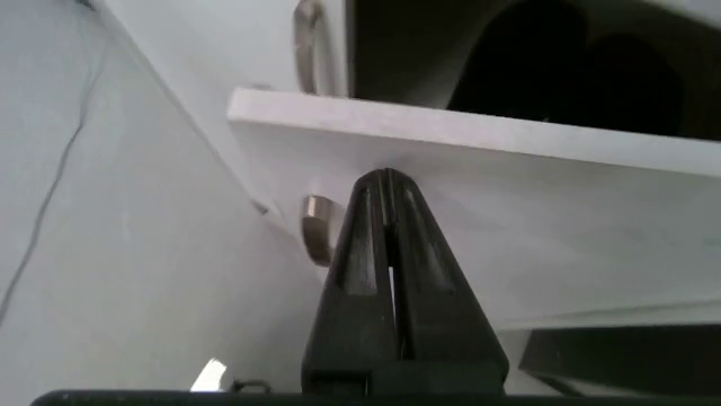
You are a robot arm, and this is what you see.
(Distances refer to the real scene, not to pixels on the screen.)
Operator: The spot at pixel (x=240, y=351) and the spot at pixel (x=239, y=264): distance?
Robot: ~21.5 cm
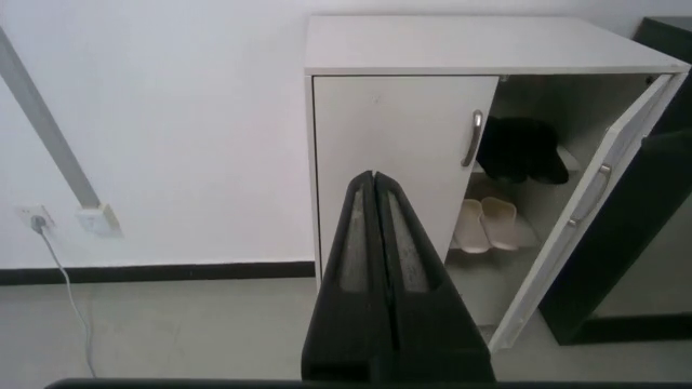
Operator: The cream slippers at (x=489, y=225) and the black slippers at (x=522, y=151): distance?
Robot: ~19.7 cm
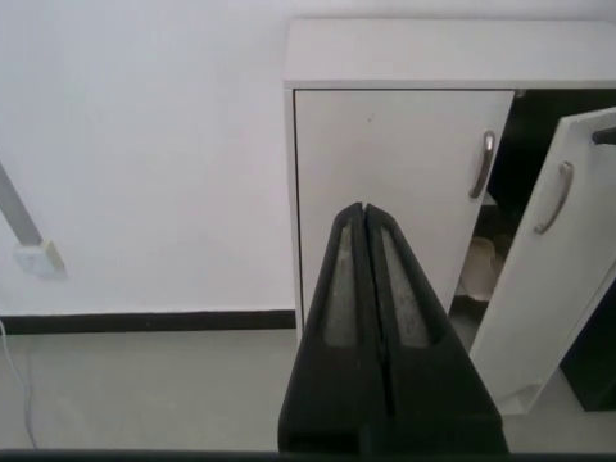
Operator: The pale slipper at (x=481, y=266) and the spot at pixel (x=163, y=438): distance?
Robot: ~71.3 cm
